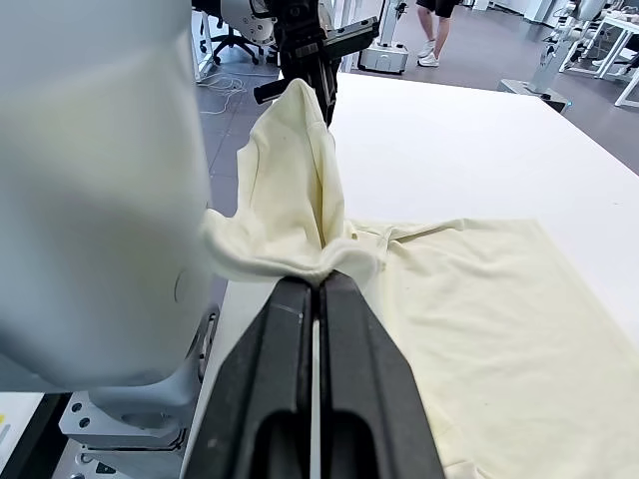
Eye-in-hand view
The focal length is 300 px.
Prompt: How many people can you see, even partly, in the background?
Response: One person

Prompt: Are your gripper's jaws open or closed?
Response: Your gripper's jaws are closed on the fabric.

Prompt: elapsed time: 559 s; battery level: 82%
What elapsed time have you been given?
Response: 559 s

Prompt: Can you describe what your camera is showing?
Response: A black gripper and another robot gripper hold parts of a cream-colored cloth over a white table, with a person's legs and robotic equipment in the background.

Prompt: how much farther is the spot at (522, 362) compared to the spot at (279, 196)
Tell me briefly.
Response: Roughly 10.7 cm.

